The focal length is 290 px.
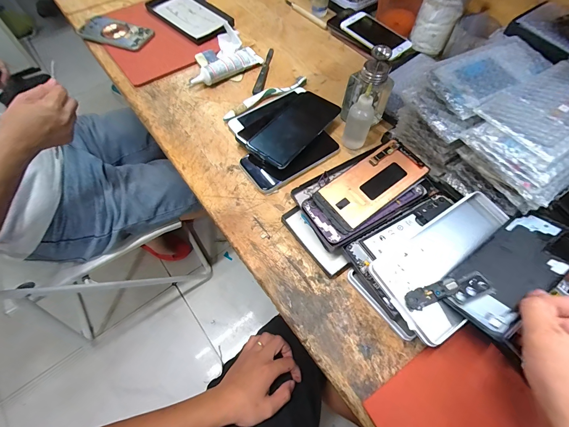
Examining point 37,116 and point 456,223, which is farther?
point 37,116

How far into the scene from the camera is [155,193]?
0.644 metres

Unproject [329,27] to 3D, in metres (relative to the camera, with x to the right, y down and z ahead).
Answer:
(0.092, -0.379, 0.587)

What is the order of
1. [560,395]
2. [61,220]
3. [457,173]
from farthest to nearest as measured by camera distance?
[61,220], [457,173], [560,395]

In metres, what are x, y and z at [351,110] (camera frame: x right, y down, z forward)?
(0.097, -0.149, 0.414)

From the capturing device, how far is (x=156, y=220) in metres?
0.658

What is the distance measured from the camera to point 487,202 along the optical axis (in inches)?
14.30

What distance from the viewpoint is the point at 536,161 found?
29.2 cm

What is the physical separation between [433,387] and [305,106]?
1.343 feet

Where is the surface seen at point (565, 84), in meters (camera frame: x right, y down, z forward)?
(0.325, -0.149, 0.332)

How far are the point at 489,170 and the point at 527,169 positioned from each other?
3.8 centimetres

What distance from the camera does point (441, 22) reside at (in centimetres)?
49.3

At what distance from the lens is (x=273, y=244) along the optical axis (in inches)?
15.05

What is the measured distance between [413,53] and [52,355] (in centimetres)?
126.8

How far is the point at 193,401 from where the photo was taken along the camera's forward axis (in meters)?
0.423

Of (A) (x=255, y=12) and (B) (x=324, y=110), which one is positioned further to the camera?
(A) (x=255, y=12)

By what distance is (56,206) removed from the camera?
52.3 cm

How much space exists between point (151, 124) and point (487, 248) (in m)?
0.505

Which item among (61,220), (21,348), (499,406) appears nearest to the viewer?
(499,406)

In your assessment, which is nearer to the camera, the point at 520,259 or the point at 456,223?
the point at 520,259

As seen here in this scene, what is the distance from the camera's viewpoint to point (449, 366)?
1.044ft

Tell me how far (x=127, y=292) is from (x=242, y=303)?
1.281ft

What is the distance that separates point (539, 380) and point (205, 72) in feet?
1.846
